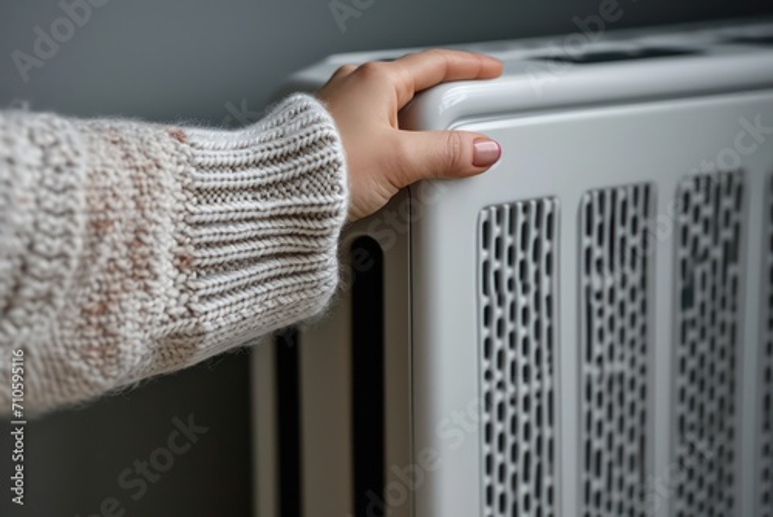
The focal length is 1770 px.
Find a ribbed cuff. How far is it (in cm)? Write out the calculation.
Pixel: (263, 222)
Endpoints: (232, 342), (294, 95)
Apparent size = sqrt((294 - 232)^2 + (342 - 95)^2) = 255 px
Physical size ≈ 13.0 cm
Distance from the camera = focal length * physical size / apparent size = 1770 * 13.0 / 255 = 90.2 cm
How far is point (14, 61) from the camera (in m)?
1.034
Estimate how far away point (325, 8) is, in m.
1.129
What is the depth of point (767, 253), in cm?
104.5
